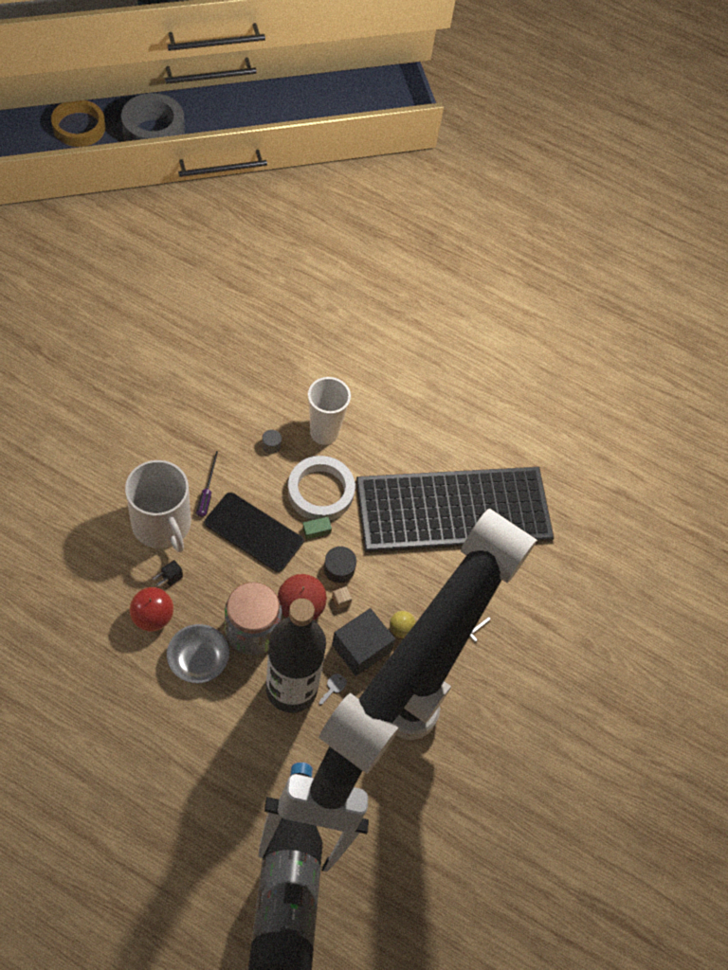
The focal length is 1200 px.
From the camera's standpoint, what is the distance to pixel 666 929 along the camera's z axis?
1639 mm

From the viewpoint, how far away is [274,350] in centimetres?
202.5

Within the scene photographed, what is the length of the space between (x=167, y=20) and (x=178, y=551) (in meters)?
0.84

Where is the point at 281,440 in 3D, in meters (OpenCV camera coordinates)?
(-0.133, -0.070, 1.918)

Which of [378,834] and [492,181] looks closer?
[378,834]

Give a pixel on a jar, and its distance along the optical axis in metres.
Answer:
[251, 618], 1.692 metres

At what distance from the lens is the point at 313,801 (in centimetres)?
141.5

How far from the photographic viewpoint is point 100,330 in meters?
2.01

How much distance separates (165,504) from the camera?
1.87 meters

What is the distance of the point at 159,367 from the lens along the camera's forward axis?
198.9 centimetres

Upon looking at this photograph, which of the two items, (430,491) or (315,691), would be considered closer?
(315,691)

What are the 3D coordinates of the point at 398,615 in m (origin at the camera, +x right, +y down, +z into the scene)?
(0.051, 0.193, 1.780)

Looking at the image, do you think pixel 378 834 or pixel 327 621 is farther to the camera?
pixel 327 621

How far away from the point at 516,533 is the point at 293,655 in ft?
1.15

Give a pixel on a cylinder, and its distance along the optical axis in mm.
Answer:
(339, 565), 1817 mm

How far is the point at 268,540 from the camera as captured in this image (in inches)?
72.80

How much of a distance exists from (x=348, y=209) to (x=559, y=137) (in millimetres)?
462

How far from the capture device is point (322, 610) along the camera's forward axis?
1770mm

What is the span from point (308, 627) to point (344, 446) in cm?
50.4
